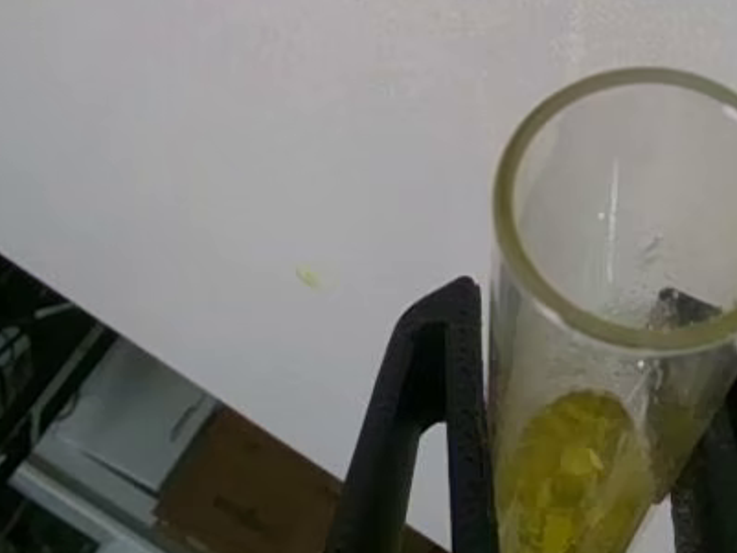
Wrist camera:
1. Depth estimate for the surface at (313, 445), please.
(1) 29.6 inches
(2) 49.7 inches
(3) 17.6 inches
(3) 17.6 inches
2. Depth estimate for the surface at (664, 10), please.
(1) 6.9 inches
(2) 3.0 inches
(3) 10.6 inches
(4) 4.5 inches
(1) 6.9 inches
3. Depth estimate for the surface at (554, 22), please.
(1) 17.1 inches
(2) 7.6 inches
(3) 11.4 inches
(2) 7.6 inches
4. Depth estimate for the surface at (276, 530), please.
(1) 145.3 inches
(2) 96.7 inches
(3) 218.5 inches
(2) 96.7 inches
5. Depth estimate for the surface at (48, 530), please.
(1) 56.8 inches
(2) 109.7 inches
(2) 109.7 inches
6. Depth estimate for the surface at (78, 370), please.
(1) 189.2 inches
(2) 98.7 inches
(2) 98.7 inches
7. What is the Euclidean distance between the surface at (48, 530) and the surface at (276, 530)?
(1) 25.3 inches
(2) 53.0 inches
(3) 231.8 inches
(4) 110.8 inches
(1) 25.3 inches
8. Camera-to-surface at (43, 219) range?
(1) 9.7 inches
(2) 5.8 inches
(3) 16.0 inches
(4) 3.5 inches
(3) 16.0 inches
